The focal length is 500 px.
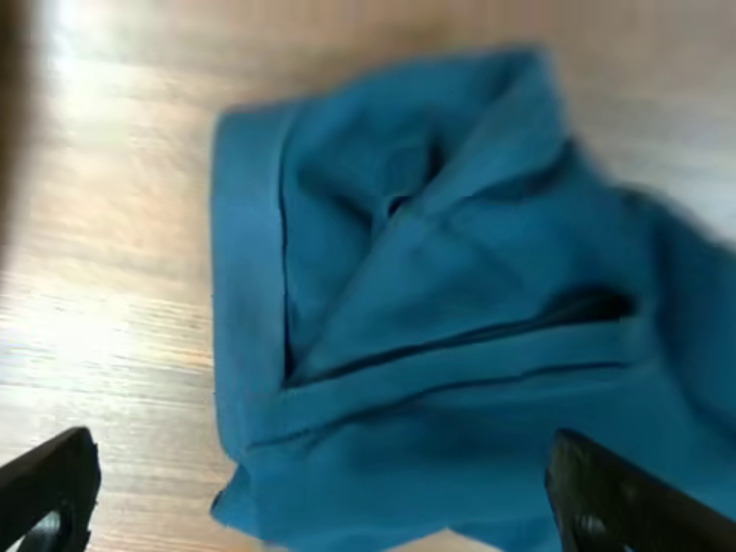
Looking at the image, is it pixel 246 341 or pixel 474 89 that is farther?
pixel 246 341

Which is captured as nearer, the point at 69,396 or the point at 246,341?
the point at 246,341

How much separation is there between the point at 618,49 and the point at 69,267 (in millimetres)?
258

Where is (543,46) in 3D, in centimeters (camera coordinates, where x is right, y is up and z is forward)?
(7.1, 9.3, 20.8)

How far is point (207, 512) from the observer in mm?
280

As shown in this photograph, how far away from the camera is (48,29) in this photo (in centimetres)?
18.6

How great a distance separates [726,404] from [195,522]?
0.28 meters

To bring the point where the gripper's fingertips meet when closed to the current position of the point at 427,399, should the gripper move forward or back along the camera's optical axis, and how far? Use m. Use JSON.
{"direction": "forward", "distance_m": 0.118}

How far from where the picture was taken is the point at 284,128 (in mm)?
188

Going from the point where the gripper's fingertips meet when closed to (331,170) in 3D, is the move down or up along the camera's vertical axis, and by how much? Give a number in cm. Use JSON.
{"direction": "up", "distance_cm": 7.6}

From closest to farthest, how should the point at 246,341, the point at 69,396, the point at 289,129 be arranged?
the point at 289,129
the point at 246,341
the point at 69,396

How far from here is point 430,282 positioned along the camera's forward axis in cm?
20.4

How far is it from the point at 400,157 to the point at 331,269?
5.4 cm

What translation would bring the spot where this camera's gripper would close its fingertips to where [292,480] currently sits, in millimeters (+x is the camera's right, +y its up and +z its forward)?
(-23, -52, 112)

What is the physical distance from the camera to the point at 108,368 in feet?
0.79

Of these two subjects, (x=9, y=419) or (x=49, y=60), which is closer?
(x=49, y=60)

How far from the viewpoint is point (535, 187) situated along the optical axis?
0.20m

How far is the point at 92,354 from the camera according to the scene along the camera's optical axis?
0.24 metres

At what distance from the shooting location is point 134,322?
234 mm

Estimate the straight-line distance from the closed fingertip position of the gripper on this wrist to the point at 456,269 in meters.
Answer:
0.12

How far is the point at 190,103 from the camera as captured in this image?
20.2 centimetres

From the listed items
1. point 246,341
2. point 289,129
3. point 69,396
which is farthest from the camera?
point 69,396

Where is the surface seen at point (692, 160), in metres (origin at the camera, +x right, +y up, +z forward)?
(0.143, 0.051, 0.232)

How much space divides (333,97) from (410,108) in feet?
0.10

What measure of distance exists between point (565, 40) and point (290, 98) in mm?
114

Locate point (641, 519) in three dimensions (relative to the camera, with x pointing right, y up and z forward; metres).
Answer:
(0.037, -0.033, 0.071)

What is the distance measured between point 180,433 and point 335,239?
0.14m
